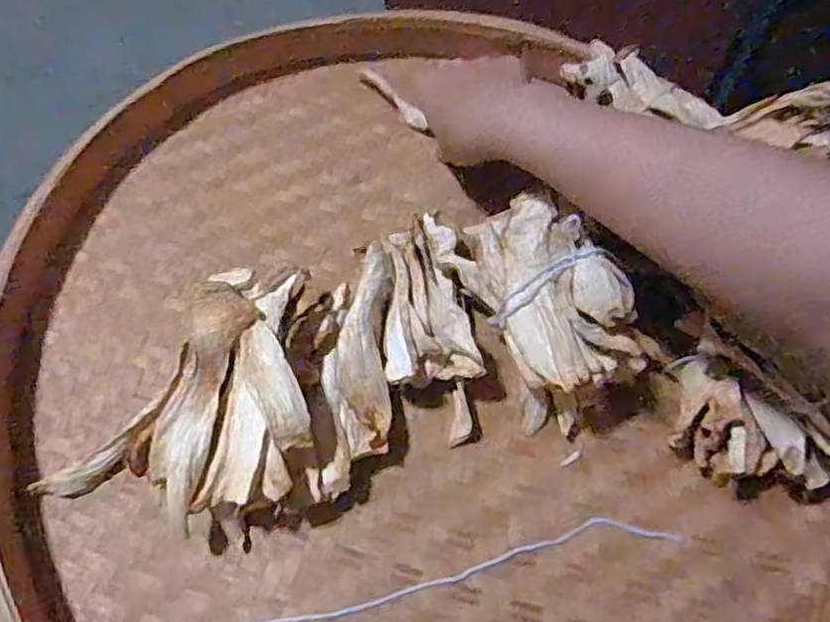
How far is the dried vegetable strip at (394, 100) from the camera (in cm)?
54.8
